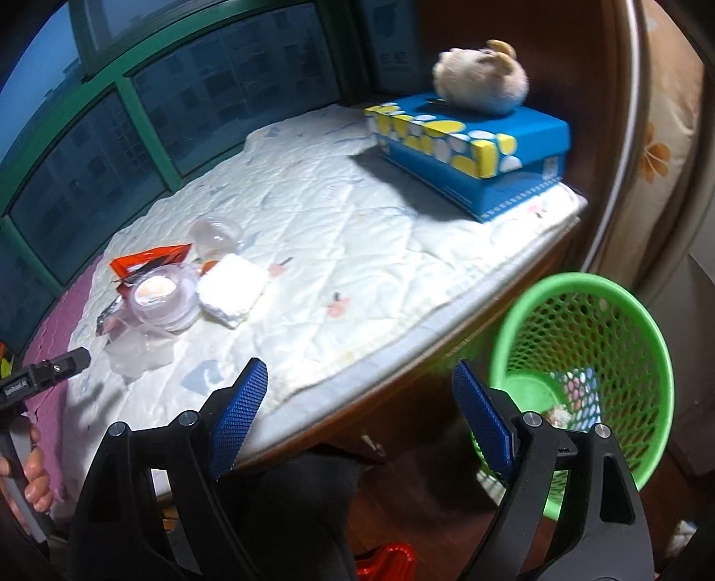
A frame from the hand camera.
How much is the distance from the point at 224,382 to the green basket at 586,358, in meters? 0.471 m
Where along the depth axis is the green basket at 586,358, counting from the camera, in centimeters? 30.4 cm
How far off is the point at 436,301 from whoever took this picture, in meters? 0.211 m
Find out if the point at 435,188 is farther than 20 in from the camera no
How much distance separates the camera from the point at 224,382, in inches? 8.1 in
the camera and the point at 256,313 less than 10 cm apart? no
